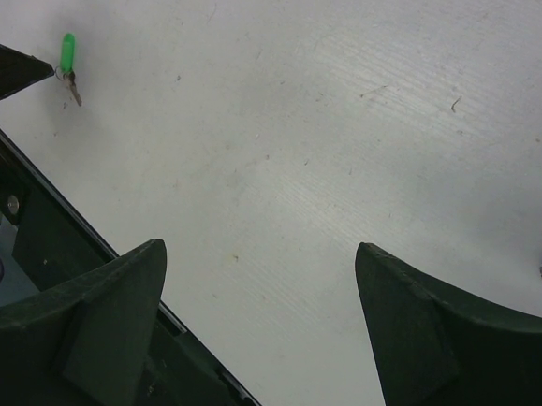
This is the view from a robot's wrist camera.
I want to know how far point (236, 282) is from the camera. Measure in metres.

0.357 metres.

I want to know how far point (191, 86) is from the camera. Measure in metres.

0.366 metres.

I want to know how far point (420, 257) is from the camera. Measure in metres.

0.271 metres.

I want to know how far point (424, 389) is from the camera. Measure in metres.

0.086 metres.

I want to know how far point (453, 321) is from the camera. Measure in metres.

0.073 metres.

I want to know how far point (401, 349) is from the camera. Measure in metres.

0.100 metres.

